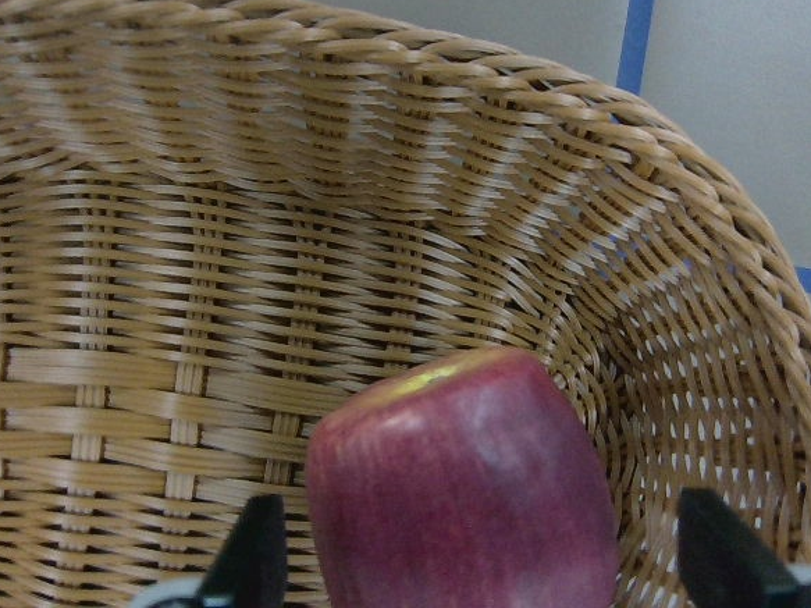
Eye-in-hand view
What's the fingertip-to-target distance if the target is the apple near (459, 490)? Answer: About 0.006 metres.
